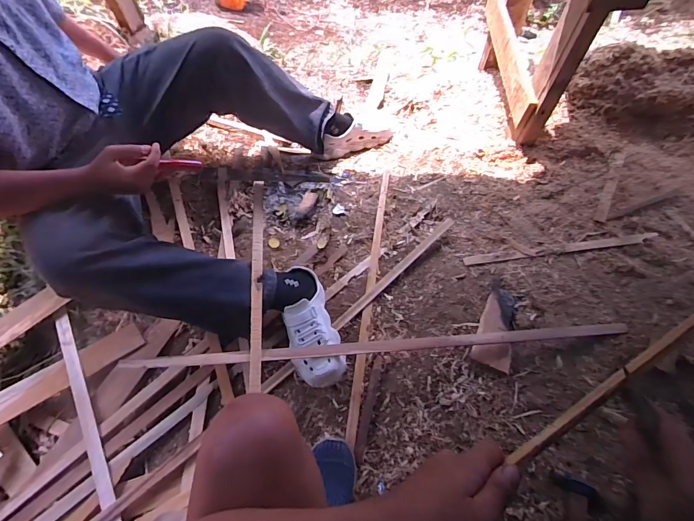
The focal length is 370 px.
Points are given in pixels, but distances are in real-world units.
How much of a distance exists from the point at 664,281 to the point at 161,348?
4.065 ft

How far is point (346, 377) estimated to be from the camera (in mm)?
825

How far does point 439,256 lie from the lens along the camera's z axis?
3.208 ft

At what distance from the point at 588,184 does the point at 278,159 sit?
2.933ft

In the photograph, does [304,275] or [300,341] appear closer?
[300,341]

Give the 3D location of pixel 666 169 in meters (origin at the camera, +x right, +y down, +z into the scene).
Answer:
(0.909, -0.259, 1.065)

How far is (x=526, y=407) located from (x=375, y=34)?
6.969 feet

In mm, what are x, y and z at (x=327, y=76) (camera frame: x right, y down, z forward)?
(-91, -876, 1785)

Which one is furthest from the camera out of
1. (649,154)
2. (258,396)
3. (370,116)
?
(370,116)

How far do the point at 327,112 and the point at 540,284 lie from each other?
75.9 cm

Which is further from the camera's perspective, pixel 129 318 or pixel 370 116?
pixel 370 116

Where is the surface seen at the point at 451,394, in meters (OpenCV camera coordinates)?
(0.223, 0.287, 0.801)

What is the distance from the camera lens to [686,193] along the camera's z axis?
1065 mm

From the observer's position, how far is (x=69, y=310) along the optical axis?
0.818 m

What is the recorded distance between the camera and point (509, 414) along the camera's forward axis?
0.796m

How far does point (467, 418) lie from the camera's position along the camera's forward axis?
2.554 feet

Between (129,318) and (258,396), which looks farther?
(129,318)

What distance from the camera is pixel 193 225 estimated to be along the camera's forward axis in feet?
3.233

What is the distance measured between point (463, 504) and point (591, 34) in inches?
39.03

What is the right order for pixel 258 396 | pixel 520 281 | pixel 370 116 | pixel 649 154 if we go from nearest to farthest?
pixel 258 396
pixel 520 281
pixel 649 154
pixel 370 116

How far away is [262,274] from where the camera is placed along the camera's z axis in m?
0.791

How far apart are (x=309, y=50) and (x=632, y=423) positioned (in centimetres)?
203.2

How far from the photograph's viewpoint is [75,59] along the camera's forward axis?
0.781 m
